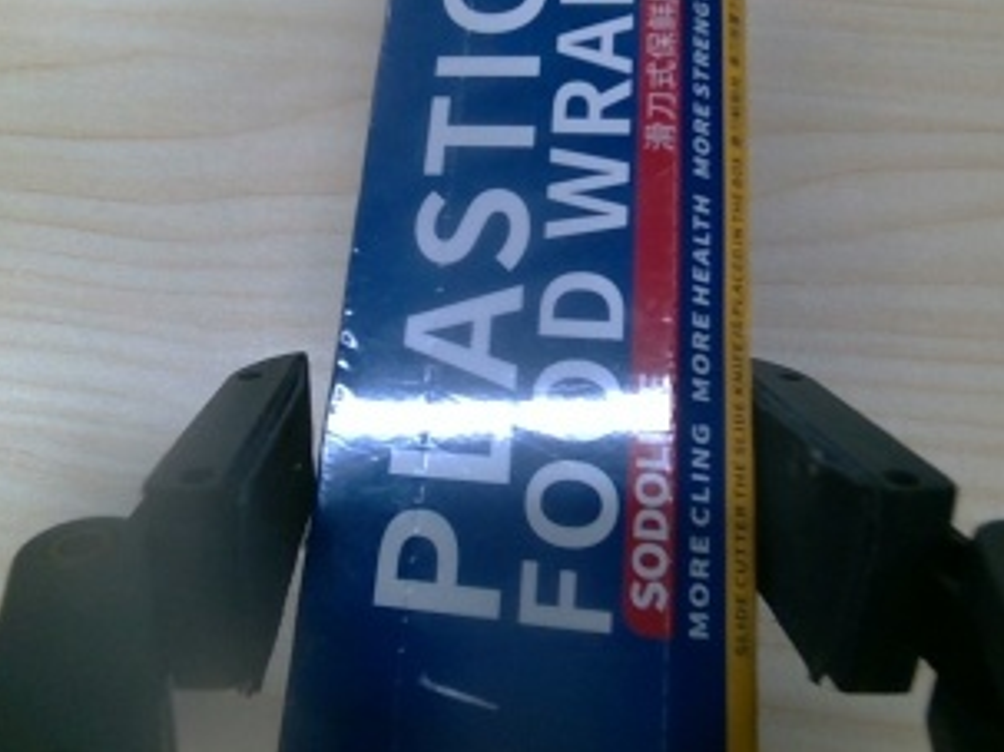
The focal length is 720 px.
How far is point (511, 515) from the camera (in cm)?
7.9
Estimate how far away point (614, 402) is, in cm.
8.1
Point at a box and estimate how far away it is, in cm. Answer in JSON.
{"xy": [528, 617], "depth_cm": 7.6}
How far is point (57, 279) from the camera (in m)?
0.144
